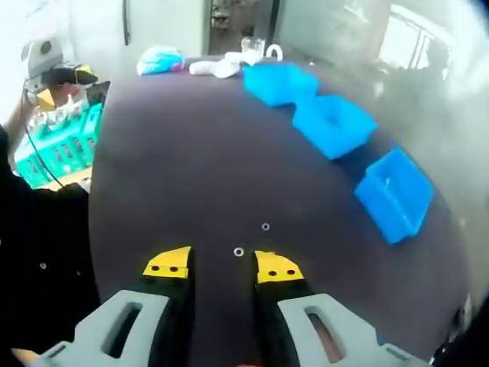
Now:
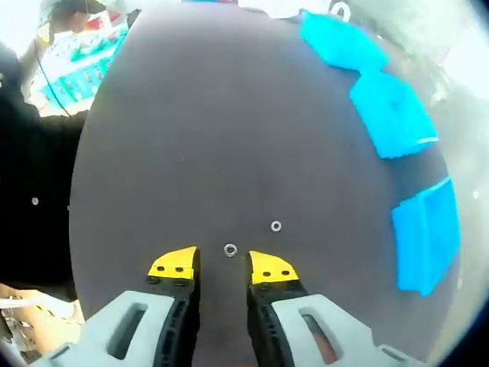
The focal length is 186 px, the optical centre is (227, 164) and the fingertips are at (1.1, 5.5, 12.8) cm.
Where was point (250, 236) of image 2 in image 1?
[250, 238]
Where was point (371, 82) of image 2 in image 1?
[308, 108]
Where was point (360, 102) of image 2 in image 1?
[302, 126]
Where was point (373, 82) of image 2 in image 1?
[310, 107]
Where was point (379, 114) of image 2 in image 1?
[320, 129]
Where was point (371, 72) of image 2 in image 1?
[307, 100]
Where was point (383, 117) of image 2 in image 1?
[325, 130]
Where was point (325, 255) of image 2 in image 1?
[313, 239]
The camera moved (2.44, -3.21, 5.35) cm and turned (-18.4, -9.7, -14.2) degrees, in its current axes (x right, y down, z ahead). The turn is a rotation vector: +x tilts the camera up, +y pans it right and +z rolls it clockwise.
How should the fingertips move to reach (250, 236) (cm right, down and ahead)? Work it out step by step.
In image 1: (250, 238)
Lens distortion: small
Without the rotation = (250, 238) rotated by (18.4, 9.7, 14.2) degrees = (269, 183)
Disparity in y = 183 - 236 = -53 px
Pixels from centre = 183 - 164 = 19 px
Depth = (focal length * move down - pixels from centre * move ahead) / disparity = (186 * (-3.21) - 19 * 5.35) / (-53) = (-597.06 - 101.65) / (-53) = -698.71 / (-53) = 13.2 cm
Right of the camera ≈ 1.7 cm
Down from the camera ≈ 5.4 cm
Offset = (right, down, depth) - fingertips = (1.7, 5.4, 13.2) - (1.1, 5.5, 12.8) = (0.6, -0.1, 0.4) cm
Would closing now pinch that exact spot? yes
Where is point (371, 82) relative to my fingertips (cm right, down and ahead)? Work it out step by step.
In image 1: (308, 108)
Lens distortion: too large to triangulate
Depth by eye ≈ 16.5 cm
Right of the camera ≈ 18.3 cm
Down from the camera ≈ -10.4 cm
Offset = (right, down, depth) - fingertips = (18.3, -10.4, 16.5) - (1.1, 5.5, 12.8) = (17.2, -15.9, 3.7) cm
Would closing now pinch that exact spot? no
